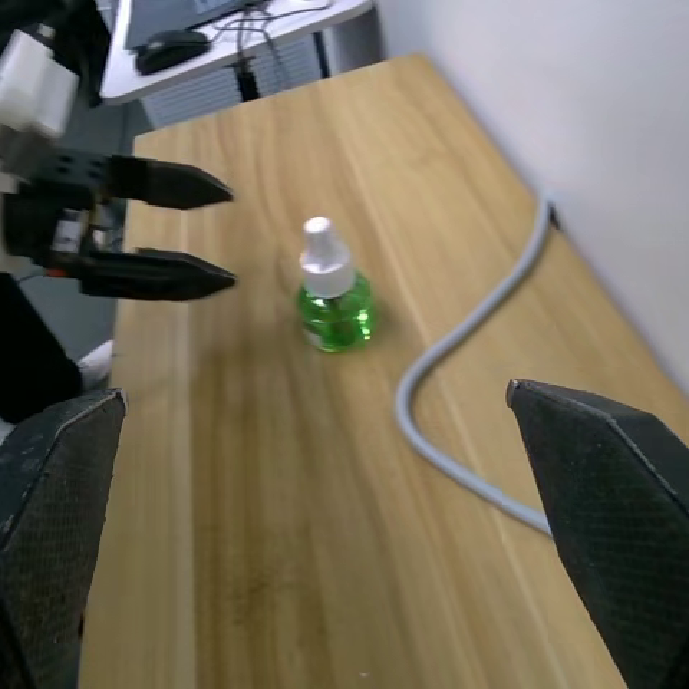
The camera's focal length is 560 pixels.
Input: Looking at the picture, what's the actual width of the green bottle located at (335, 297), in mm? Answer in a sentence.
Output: A grasp on the green bottle located at (335, 297) requires a jaw opening of about 36 mm.
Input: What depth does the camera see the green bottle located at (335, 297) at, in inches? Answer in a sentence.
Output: The z-distance from the camera to the green bottle located at (335, 297) is 11.8 in.
